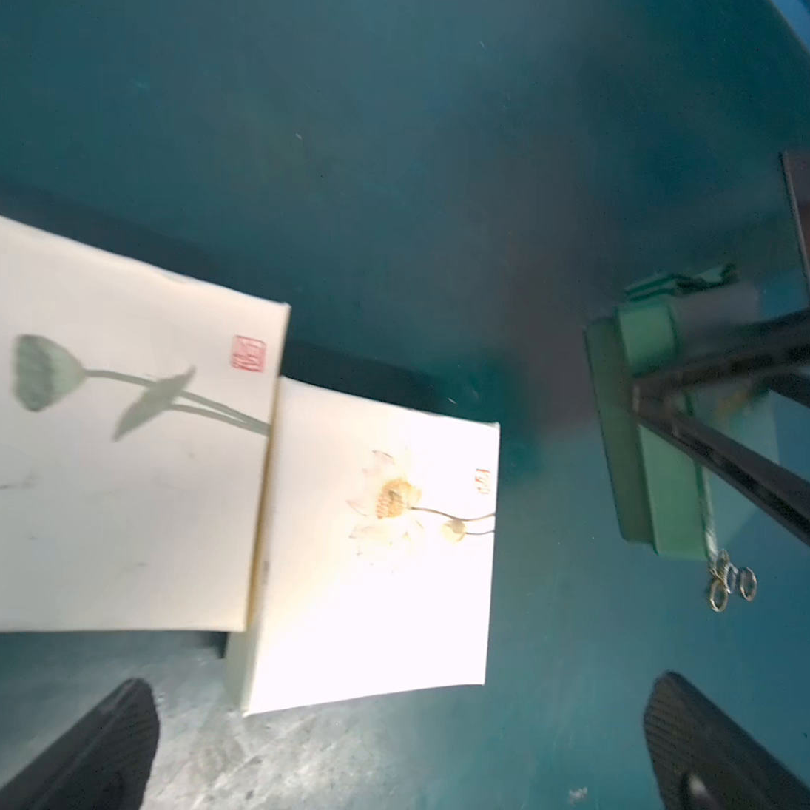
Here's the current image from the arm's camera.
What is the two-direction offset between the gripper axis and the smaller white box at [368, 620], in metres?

left: 0.010 metres; down: 0.037 metres

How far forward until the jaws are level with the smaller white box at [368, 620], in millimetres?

approx. 43 millimetres

